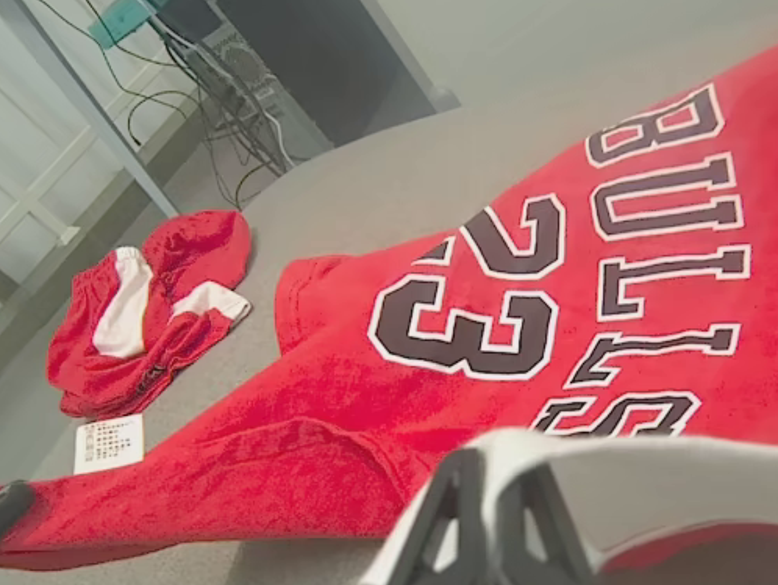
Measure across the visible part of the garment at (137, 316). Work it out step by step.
Real span: about 18.3 cm
Edge pixels: (59, 387), (244, 221)
Span in the image = sqrt((244 - 59)^2 + (387 - 221)^2) = 249 px
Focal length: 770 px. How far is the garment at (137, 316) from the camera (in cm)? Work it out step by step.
Depth = focal length * real span / span in the image = 770 * 18.3 / 249 = 56.6 cm
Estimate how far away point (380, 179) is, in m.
0.56
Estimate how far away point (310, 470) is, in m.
0.29
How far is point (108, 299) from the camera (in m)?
0.57
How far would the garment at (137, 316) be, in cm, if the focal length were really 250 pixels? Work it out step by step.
Depth = focal length * real span / span in the image = 250 * 18.3 / 249 = 18.4 cm
